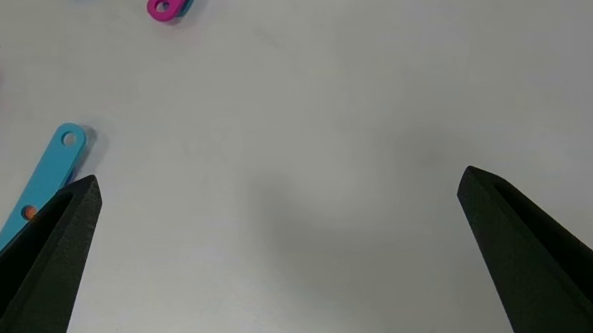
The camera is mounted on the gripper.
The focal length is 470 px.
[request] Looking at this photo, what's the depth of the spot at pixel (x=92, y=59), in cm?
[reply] about 29.4 cm
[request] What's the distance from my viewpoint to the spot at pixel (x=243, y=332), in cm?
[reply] about 24.9 cm
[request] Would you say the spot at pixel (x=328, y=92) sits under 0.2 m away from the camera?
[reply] no
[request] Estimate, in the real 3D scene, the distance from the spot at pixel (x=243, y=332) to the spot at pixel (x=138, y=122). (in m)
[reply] about 0.141 m
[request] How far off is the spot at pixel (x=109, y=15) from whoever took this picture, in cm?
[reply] about 30.2 cm
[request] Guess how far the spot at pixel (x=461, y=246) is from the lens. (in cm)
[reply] about 26.0 cm
